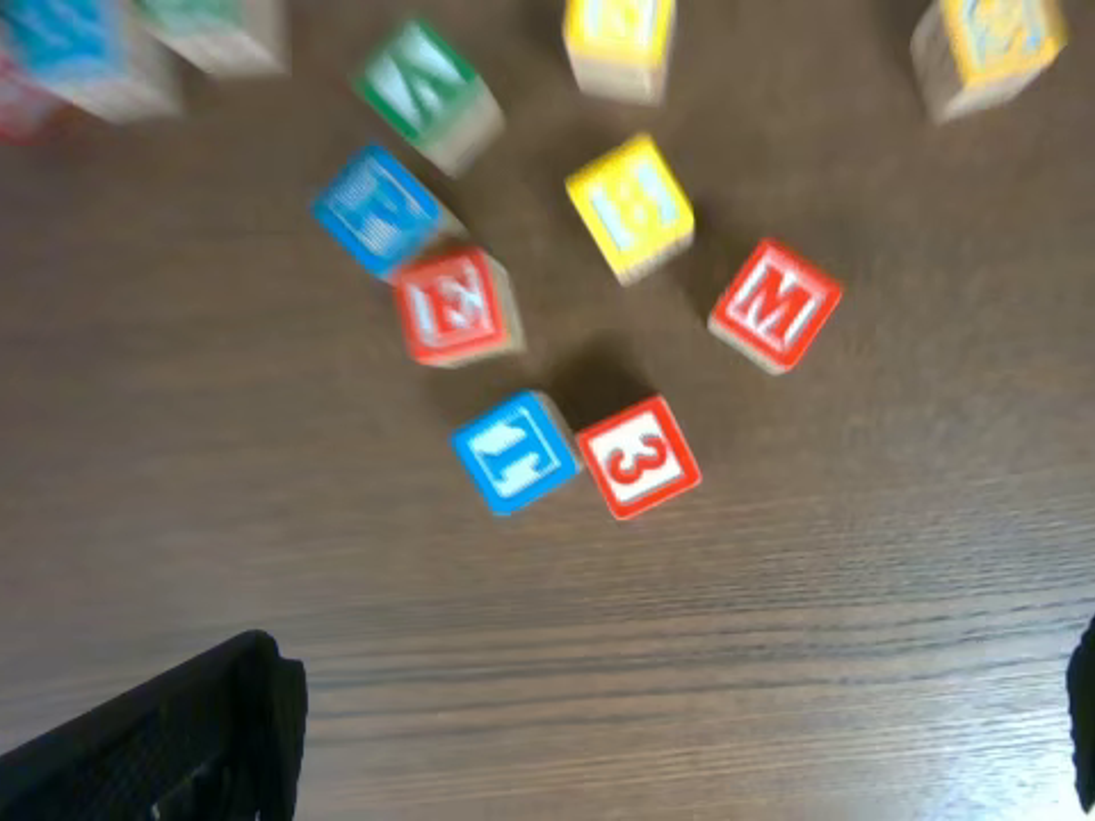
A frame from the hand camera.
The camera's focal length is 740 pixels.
**From the camera's view, the space between the block near (x=781, y=297) and the yellow cube near (x=988, y=42) lies on which side of the block near (x=781, y=297), right or left?**
Right.

**If you tore the picture into two strips with a vertical tear separating the yellow cube near (x=988, y=42) from the block near (x=781, y=297), which strip would the block near (x=781, y=297) be on, the right or left strip?**
Left.

**If you rotated this photo by 180 degrees, would the yellow cube near (x=988, y=42) be the higher of the two, compared with the block near (x=781, y=297)?**
No.

**Suppose someone pokes the blue-lettered cube near (x=375, y=208) so it slides right in the picture; does it go toward the centre or away from the centre of the frame?**
Toward the centre.

